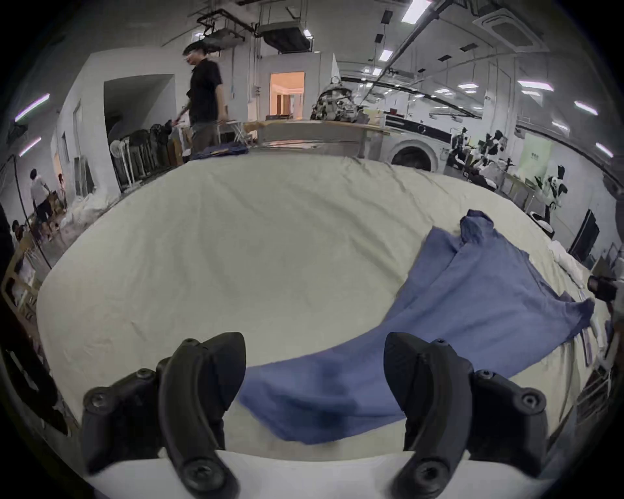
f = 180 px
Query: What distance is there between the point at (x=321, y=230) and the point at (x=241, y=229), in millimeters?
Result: 137 millimetres
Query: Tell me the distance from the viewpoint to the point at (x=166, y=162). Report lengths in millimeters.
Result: 3095 millimetres
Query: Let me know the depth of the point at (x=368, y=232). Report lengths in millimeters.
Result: 321 millimetres
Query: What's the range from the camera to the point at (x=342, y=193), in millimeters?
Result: 444 millimetres
